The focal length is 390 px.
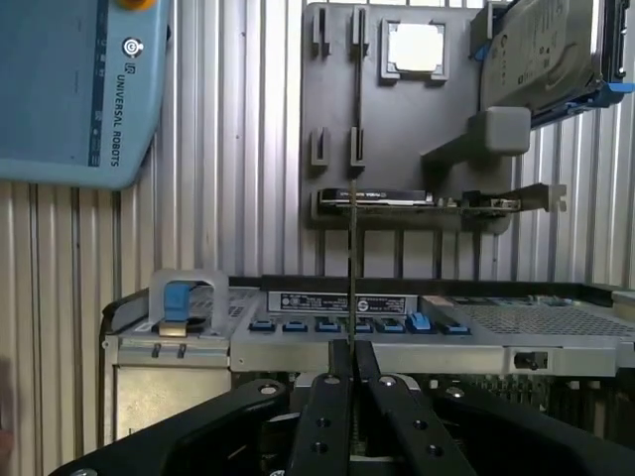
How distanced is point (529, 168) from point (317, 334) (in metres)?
0.297

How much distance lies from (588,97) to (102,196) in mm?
405

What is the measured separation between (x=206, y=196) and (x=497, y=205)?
263 mm

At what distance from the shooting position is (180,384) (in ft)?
0.724

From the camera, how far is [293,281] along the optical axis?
375mm

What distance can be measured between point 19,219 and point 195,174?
0.178 meters

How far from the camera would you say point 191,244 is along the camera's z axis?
38.2 cm

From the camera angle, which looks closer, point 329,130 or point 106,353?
point 106,353

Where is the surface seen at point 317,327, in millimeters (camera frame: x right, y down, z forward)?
(0, 54, 249)

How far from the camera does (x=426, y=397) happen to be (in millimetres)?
102

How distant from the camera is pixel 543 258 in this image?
397 mm

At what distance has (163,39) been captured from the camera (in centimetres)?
33.9

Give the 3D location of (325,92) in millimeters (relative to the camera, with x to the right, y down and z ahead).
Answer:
(9, -144, 375)

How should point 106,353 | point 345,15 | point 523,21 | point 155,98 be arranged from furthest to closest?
point 345,15 → point 155,98 → point 523,21 → point 106,353

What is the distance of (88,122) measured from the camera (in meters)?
0.342

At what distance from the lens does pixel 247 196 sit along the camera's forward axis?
0.383 meters

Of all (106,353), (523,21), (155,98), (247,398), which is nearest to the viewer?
(247,398)

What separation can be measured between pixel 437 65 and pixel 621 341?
27.1 centimetres

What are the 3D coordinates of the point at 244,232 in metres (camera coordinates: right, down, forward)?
(-0.071, -0.010, 0.384)

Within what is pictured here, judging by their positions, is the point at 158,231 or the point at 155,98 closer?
the point at 155,98

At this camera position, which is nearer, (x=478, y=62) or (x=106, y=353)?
(x=106, y=353)

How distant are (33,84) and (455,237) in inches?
16.39

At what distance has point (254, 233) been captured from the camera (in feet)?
1.262
